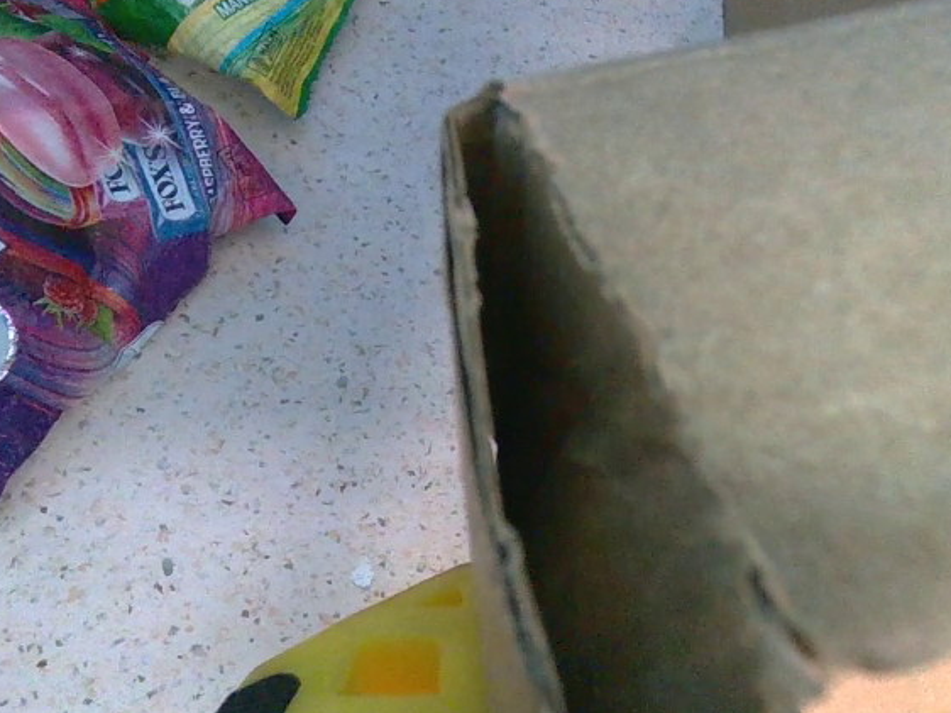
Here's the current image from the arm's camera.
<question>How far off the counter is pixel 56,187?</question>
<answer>32 mm</answer>
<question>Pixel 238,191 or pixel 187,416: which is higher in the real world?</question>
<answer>Pixel 238,191</answer>
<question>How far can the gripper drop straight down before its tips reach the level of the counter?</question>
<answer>156 mm</answer>
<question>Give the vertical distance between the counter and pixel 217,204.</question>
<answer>26 mm</answer>
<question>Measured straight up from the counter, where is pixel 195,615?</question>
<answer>0 mm</answer>
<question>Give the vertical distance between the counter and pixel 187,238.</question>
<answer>23 mm</answer>
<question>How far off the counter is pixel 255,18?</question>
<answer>30 mm</answer>
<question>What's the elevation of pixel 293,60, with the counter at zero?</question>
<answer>20 mm</answer>
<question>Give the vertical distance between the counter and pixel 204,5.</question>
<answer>31 mm</answer>
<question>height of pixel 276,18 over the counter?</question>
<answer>29 mm</answer>
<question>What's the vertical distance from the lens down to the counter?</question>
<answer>248 mm</answer>
